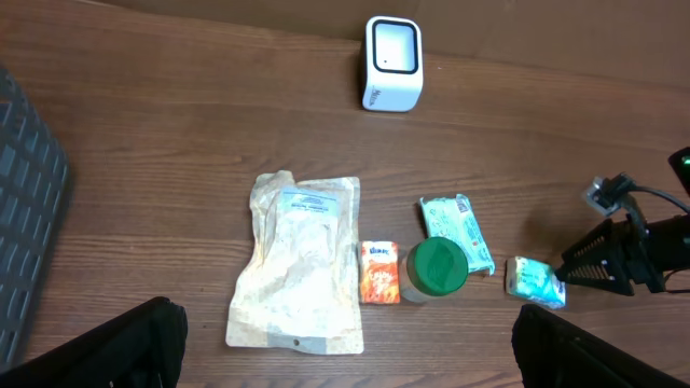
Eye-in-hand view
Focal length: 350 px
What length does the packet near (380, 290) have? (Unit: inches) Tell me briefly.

Probably 3.0 inches.

